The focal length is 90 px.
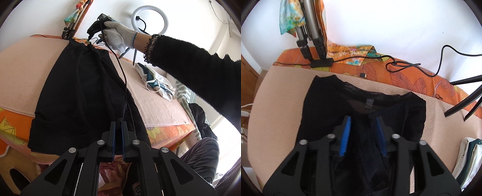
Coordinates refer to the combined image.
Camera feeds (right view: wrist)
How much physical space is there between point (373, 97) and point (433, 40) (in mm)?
186

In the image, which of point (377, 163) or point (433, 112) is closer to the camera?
point (377, 163)

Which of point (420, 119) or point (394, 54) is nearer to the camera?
point (420, 119)

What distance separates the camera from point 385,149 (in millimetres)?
63

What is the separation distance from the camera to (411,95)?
175mm

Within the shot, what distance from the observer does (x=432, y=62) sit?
0.604 ft

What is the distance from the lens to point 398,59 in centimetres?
22.2

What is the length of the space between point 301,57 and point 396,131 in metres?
0.332

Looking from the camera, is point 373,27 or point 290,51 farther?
point 290,51

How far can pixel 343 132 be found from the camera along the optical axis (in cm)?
8.3

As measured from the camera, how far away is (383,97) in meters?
0.173

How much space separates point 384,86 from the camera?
18.6cm

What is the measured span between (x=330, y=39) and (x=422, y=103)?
0.275 meters

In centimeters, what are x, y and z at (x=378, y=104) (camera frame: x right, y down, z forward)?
(2.9, 1.6, 16.9)

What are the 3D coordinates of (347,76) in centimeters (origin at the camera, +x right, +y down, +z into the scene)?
(-3.3, -4.1, 19.7)

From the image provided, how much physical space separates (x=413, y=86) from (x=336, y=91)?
16.7cm

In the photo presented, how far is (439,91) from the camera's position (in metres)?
0.186
